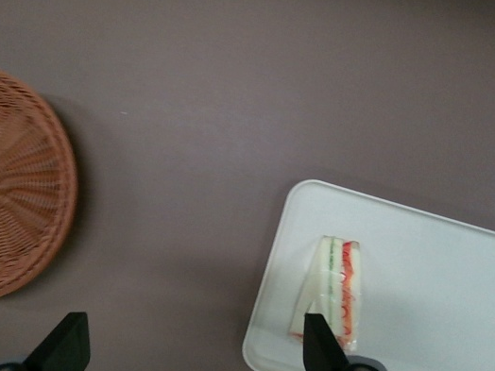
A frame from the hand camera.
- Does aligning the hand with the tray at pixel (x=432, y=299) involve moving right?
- Yes
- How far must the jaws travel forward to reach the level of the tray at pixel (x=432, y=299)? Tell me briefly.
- 294 mm or so.
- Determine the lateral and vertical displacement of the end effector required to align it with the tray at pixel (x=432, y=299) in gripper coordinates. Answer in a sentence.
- The gripper should go 283 mm to the right and 128 mm down.
